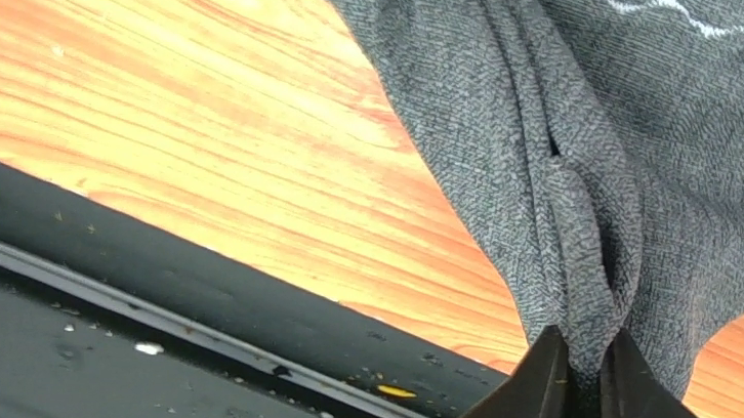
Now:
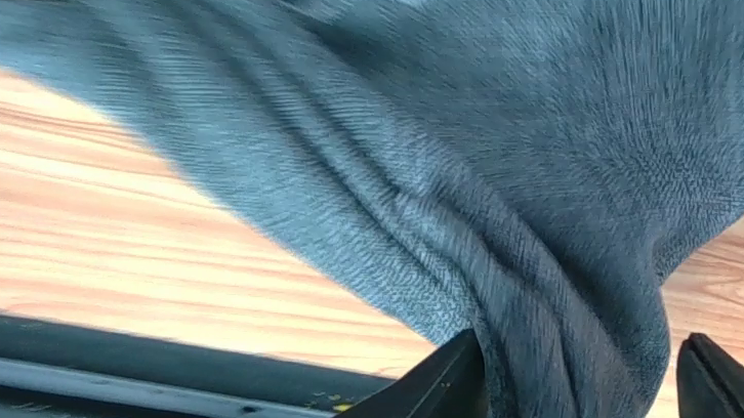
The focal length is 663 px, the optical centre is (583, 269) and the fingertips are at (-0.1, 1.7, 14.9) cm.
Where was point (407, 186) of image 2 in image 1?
[567, 153]
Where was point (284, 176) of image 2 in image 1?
[479, 104]
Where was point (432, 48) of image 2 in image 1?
[607, 50]
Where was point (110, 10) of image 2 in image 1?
out of view
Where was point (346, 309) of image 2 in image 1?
[451, 275]
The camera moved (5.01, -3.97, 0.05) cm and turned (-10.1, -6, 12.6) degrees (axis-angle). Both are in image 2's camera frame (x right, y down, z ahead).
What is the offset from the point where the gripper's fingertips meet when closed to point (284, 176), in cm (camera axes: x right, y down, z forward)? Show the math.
In image 1: (479, 104)
Lens distortion: small
Without the rotation = (479, 104) rotated by (10.1, 6, -12.6) degrees = (497, -2)
Shift in x = 497 - 284 = 213 px
Pixels from centre = 497 - 583 = -86 px
Depth = (focal length × move right - pixels from centre × move ahead) / shift = (663 × 5.01 - (-86) × 0.05) / 213 = (3321.63 - (-4.3)) / 213 = 3325.93 / 213 = 15.6 cm
Right of the camera = (x - centre x) × depth / focal length = (284 - 583) × 15.6 / 663 = -7.0 cm
Down from the camera = (y - centre y) × depth / focal length = (176 - 269) × 15.6 / 663 = -2.2 cm
From the fingertips = (right, down, depth) - fingertips = (-7.0, -2.2, 15.6) - (-0.1, 1.7, 14.9) = (-6.9, -3.9, 0.7) cm
Between the fingers? no
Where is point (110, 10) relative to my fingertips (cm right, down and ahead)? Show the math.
In image 1: out of view, so can't triangulate
Depth ≈ 14.2 cm
Right of the camera ≈ -10.3 cm
Down from the camera ≈ -5.6 cm
From the fingertips = (right, down, depth) - fingertips = (-10.3, -5.6, 14.2) - (-0.1, 1.7, 14.9) = (-10.2, -7.3, -0.7) cm
Between the fingers? no
